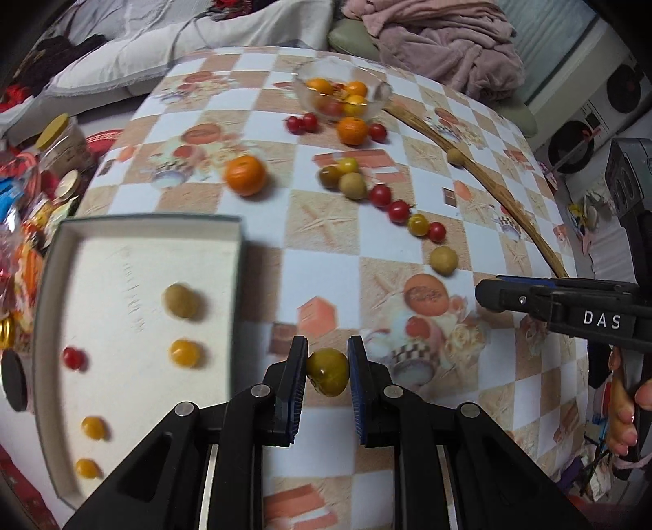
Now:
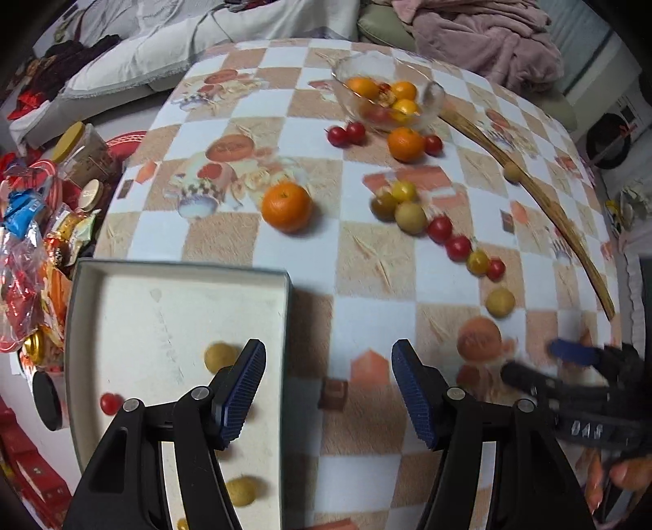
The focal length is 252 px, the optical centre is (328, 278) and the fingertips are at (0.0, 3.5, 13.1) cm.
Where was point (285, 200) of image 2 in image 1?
[243, 167]
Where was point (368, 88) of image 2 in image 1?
[324, 87]
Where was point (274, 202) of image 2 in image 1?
[234, 170]
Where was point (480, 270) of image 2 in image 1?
[420, 232]
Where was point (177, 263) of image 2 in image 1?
[146, 215]
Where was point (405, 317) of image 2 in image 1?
[349, 269]
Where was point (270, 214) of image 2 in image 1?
[230, 179]
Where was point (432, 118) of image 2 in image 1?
[379, 110]
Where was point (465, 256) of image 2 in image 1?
[405, 219]
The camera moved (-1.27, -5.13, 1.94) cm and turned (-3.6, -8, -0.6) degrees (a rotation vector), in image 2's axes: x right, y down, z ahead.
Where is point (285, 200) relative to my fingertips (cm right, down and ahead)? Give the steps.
In image 1: (243, 167)
Lens distortion: too large to triangulate
Depth ~ 17.5 cm
Right of the camera ~ -3.1 cm
Down from the camera ~ -5.6 cm
Offset = (right, down, depth) - fingertips = (-3.1, -5.6, 17.5) - (0.0, 3.5, 13.1) = (-3.1, -9.1, 4.4) cm
Between the fingers? no
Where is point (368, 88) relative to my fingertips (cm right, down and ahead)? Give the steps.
In image 1: (324, 87)
Lens distortion: too large to triangulate
Depth ~ 21.8 cm
Right of the camera ~ 4.4 cm
Down from the camera ~ -21.0 cm
Offset = (right, down, depth) - fingertips = (4.4, -21.0, 21.8) - (0.0, 3.5, 13.1) = (4.4, -24.5, 8.7) cm
Between the fingers? no
